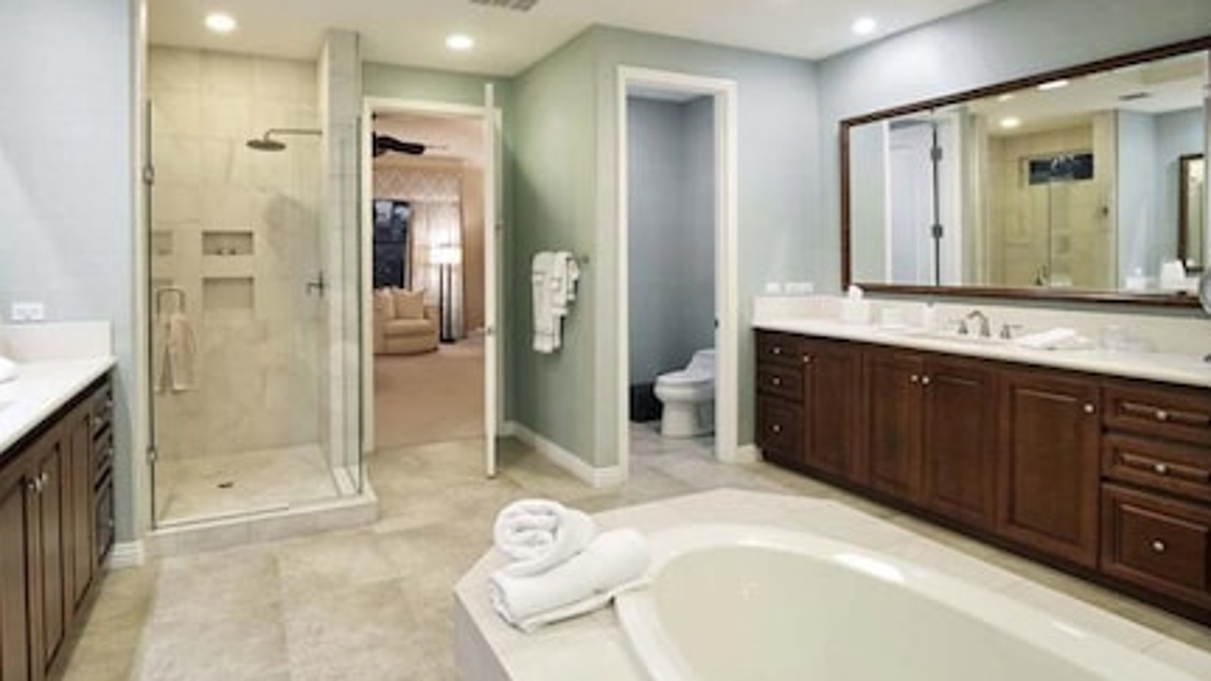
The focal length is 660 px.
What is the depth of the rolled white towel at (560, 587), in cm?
162.4
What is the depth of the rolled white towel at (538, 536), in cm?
171.9
